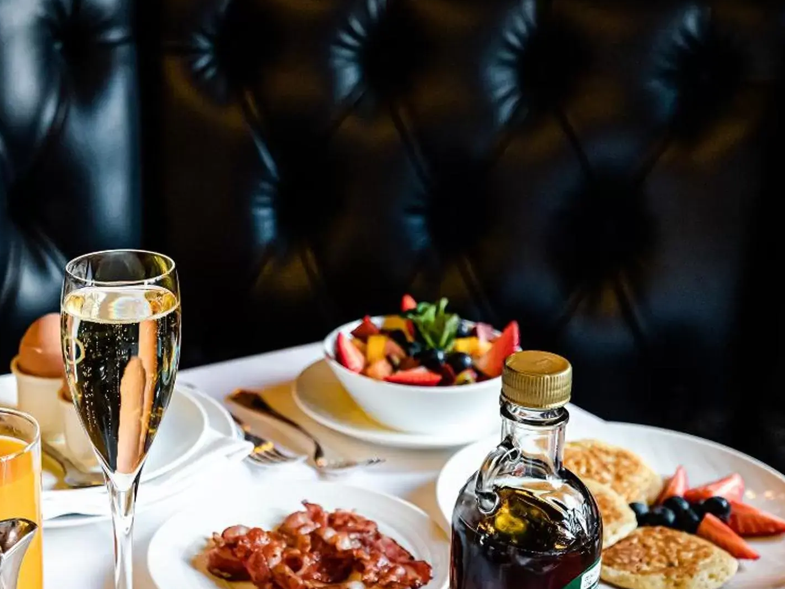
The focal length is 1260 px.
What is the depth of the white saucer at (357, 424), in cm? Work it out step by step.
Endpoints: (291, 384), (495, 429)
Actual size: about 17.9 cm
Apparent size = sqrt((495 - 291)^2 + (429 - 384)^2) = 209 px
Distance from the camera = focal length * actual size / apparent size = 1260 * 17.9 / 209 = 107.9 cm
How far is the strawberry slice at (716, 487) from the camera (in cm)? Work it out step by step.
Endpoints: (685, 490), (745, 489)
Actual size: about 4.5 cm
Apparent size = sqrt((745 - 685)^2 + (490 - 489)^2) = 60 px
Distance from the camera = focal length * actual size / apparent size = 1260 * 4.5 / 60 = 94.5 cm
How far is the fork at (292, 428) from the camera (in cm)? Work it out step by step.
Endpoints: (232, 393), (371, 466)
Actual size: about 13.3 cm
Apparent size = sqrt((371 - 232)^2 + (466 - 393)^2) = 157 px
Distance from the camera = focal length * actual size / apparent size = 1260 * 13.3 / 157 = 106.7 cm
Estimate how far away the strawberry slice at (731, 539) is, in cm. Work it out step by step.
Endpoints: (699, 522), (759, 556)
Actual size: about 4.8 cm
Apparent size = sqrt((759 - 699)^2 + (556 - 522)^2) = 69 px
Distance from the camera = focal length * actual size / apparent size = 1260 * 4.8 / 69 = 87.7 cm
